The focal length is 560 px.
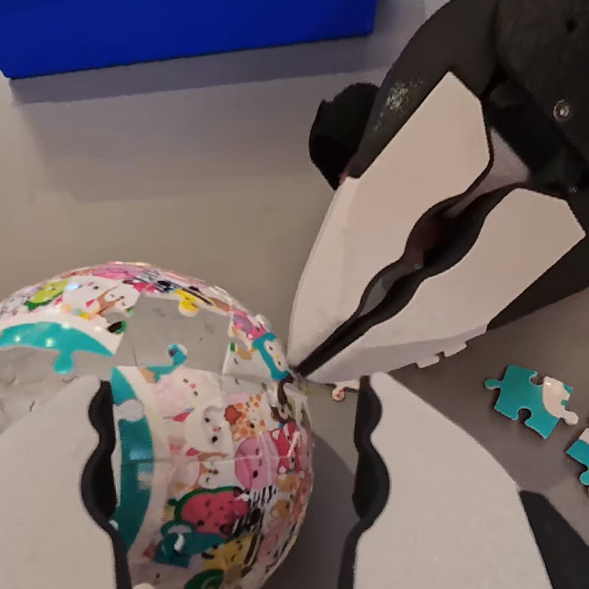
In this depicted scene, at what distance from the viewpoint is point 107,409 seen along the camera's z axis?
11.3cm

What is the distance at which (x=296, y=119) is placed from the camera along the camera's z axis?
38.2 centimetres

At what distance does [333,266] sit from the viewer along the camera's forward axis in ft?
0.562

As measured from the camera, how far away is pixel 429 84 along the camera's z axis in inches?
7.18

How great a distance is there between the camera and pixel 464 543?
0.077m

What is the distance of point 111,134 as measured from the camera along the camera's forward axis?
1.298ft

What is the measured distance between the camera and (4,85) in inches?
17.33
